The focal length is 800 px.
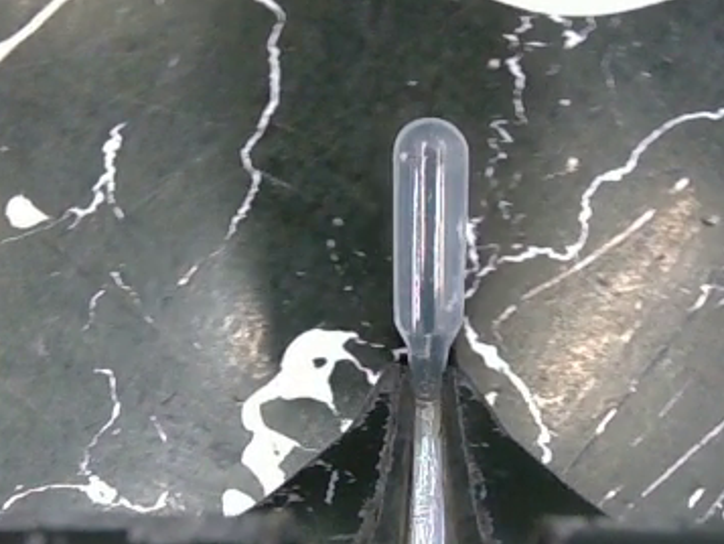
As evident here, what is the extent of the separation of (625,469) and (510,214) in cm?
6.3

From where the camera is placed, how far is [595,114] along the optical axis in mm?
132

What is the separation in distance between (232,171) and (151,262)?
22 millimetres

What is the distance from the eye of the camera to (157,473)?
16.0cm

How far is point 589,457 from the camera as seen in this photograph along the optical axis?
6.26 inches

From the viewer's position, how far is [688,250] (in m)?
0.141

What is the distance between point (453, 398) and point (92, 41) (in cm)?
8.0

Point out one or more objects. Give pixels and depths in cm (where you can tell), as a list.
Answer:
- black marbled worktop [29, 98]: 13.2 cm
- clear plastic pipette [428, 228]

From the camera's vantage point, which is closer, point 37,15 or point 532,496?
point 532,496

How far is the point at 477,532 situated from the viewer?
0.282ft

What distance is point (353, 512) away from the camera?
8.6 cm

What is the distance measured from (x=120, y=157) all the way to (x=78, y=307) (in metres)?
0.029

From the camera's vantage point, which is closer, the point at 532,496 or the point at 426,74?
the point at 532,496

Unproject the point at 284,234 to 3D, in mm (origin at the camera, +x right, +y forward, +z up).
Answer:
(-13, 140, 6)

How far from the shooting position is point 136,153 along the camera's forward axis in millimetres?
135

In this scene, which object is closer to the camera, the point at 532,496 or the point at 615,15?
the point at 532,496

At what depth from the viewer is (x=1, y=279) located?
0.471 feet

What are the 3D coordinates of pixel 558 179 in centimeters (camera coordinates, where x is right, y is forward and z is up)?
(3.4, 13.7, 1.6)
